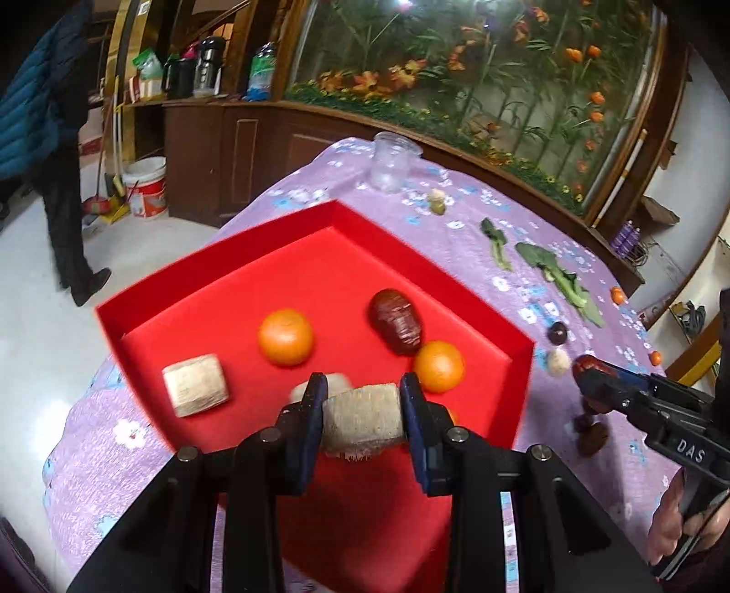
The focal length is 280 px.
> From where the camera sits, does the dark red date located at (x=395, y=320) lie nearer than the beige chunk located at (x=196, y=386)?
nope
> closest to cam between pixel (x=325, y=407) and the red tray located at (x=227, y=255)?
That's pixel (x=325, y=407).
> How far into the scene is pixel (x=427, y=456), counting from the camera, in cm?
It's 7.0 centimetres away.
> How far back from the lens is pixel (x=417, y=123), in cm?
I'd say 111.3 centimetres.
